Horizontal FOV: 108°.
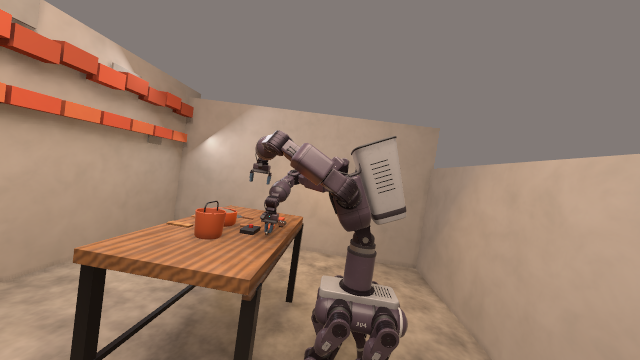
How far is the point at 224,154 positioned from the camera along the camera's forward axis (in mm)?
3697

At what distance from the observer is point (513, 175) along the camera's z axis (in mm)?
1827

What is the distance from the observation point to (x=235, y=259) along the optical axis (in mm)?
1043

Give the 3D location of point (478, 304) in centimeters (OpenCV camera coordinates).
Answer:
(135.3, 106.3, 201.3)

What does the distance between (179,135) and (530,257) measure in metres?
4.091

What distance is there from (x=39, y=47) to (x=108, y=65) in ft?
2.318

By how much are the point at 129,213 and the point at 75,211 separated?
0.631 meters

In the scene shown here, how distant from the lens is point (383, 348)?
1.082 meters

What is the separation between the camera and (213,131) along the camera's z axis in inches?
145.80

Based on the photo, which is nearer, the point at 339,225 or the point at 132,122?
the point at 132,122

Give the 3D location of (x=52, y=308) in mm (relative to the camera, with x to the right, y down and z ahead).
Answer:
(-1877, 902, 1655)

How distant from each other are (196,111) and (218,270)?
350.8cm

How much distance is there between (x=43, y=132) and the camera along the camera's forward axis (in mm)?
1985

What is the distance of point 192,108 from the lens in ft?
11.785

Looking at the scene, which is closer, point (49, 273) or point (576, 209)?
point (576, 209)

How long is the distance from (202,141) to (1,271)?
2.381 meters

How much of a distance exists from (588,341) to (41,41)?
3921mm

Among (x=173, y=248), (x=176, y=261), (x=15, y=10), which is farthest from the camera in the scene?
(x=15, y=10)

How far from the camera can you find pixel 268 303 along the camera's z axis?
2087 mm

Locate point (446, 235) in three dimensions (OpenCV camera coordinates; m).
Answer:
(1.467, 0.644, 2.735)

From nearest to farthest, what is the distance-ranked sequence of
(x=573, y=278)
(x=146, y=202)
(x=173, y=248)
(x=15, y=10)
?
(x=173, y=248) < (x=573, y=278) < (x=15, y=10) < (x=146, y=202)

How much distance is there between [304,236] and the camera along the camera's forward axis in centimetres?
362.4

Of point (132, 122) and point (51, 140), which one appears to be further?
point (132, 122)
